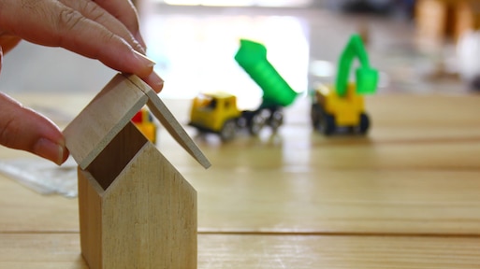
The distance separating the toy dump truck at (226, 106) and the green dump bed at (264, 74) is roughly 4.9 centimetres.
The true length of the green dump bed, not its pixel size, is 7.8 centimetres.
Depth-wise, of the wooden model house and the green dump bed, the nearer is the wooden model house.
